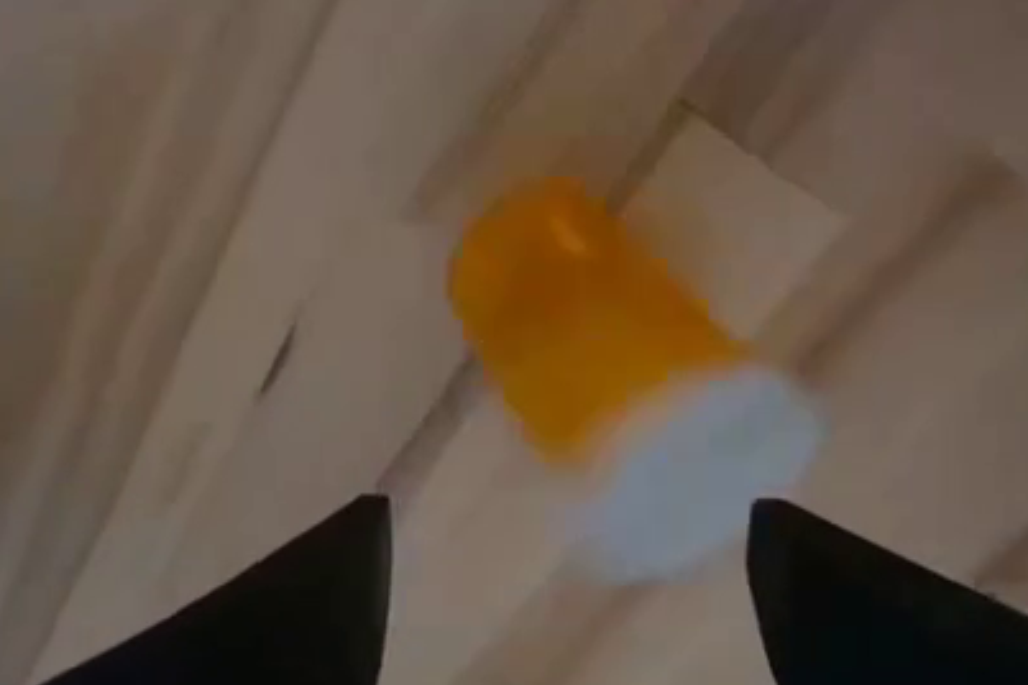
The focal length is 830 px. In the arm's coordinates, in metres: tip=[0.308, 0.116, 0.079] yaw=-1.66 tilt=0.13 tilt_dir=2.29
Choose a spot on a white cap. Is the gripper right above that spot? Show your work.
White cap: at (712, 451)
Spot straight below the gripper: (588, 453)
Offset right in the image ~ 0.020 m
Offset up in the image ~ -0.002 m
Image right, in the arm's axes = (cos(yaw), sin(yaw)) = (cos(-1.66), sin(-1.66)) = (-0.089, -0.996)
Image up, in the arm's axes = (-sin(yaw), cos(yaw)) = (0.996, -0.089)
Move = offset right * image right + offset up * image up = 0.020 * (-0.089, -0.996) + (-0.002) * (0.996, -0.089) = (-0.004, -0.020) m
New position = tip + move = (0.308, 0.116) + (-0.004, -0.020) = (0.304, 0.096) m
Length of the move = sqrt((-0.004)**2 + (-0.020)**2) = 0.02040 m
Lined up (within 0.02 m)? 0.02040 >= 0.02, so no
